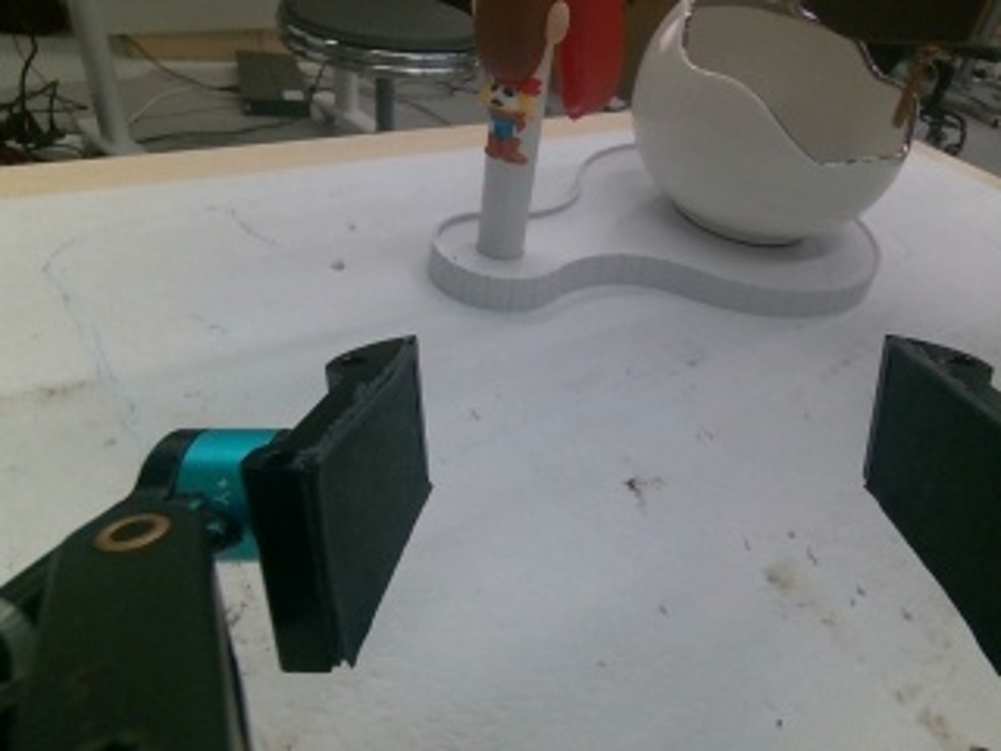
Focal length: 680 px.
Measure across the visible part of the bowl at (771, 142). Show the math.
Real size ≈ 12.6 cm
Edges: (646, 52), (880, 195)
Size in pixels = √((880 − 646)² + (195 − 52)²) = 274 px
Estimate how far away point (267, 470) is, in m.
0.069
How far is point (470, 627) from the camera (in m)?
0.169
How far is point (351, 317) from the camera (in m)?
0.255
